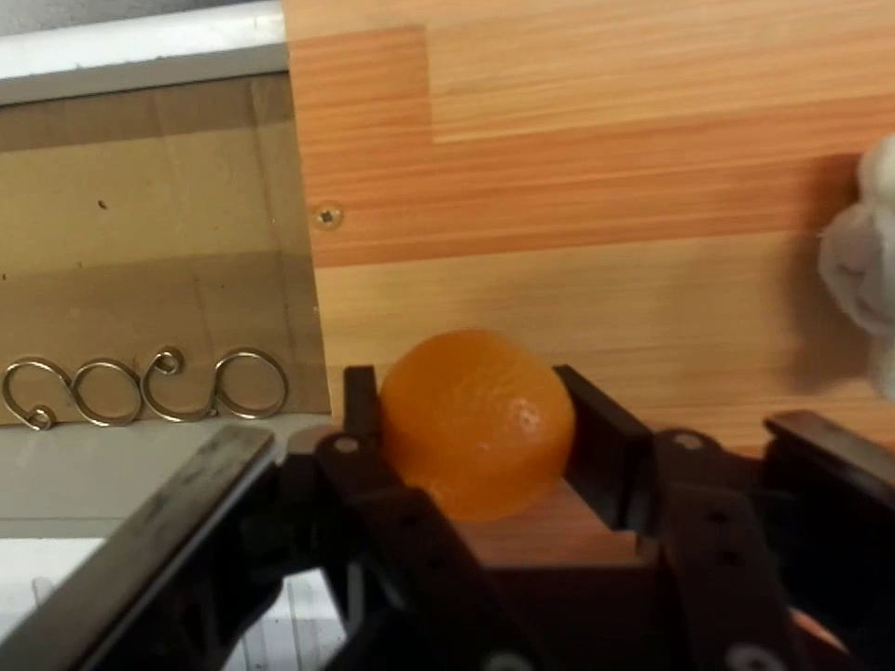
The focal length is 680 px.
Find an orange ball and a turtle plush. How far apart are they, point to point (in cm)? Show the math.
Orange ball: pixel (479, 417), depth ≈ 14.3 cm
Turtle plush: pixel (889, 239), depth ≈ 14.5 cm
Difference across the image ≈ 9.5 cm
Depth difference = 14.5 - 14.3 = 0.2 cm
Total distance = sqrt(difference across the image^2 + depth difference^2) = sqrt(9.5^2 + 0.2^2) = 9.5 cm
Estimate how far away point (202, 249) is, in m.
0.291
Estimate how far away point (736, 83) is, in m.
0.166
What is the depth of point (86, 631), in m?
0.082
